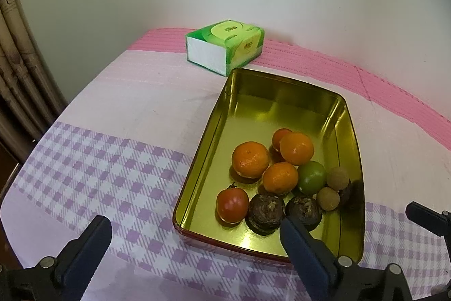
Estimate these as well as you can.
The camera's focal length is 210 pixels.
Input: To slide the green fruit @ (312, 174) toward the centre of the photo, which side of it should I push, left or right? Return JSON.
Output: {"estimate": "right"}
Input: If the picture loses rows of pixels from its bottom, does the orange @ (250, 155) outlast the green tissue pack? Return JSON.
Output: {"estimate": "no"}
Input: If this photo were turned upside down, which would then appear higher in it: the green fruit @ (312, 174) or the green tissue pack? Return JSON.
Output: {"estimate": "the green fruit"}
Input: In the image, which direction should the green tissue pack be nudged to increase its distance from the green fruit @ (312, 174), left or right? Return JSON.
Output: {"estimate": "left"}
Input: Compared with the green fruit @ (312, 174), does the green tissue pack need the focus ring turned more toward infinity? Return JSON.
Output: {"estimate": "yes"}
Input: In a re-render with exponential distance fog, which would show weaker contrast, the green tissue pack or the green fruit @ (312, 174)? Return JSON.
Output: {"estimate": "the green tissue pack"}
